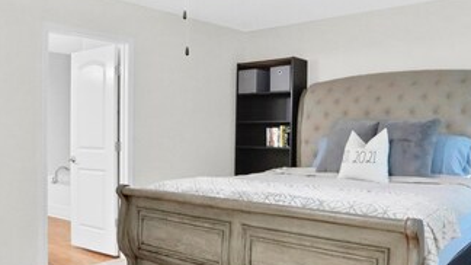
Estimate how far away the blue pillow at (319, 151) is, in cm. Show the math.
Opposite edges: (326, 136), (315, 170)
Actual size ≈ 30.6 cm
Size in the image = √((326 − 315)² + (170 − 136)²) = 36 px
Focal length ≈ 460 px
Depth = focal length × actual size / size in the image = 460 × 30.6 / 36 = 391.0 cm
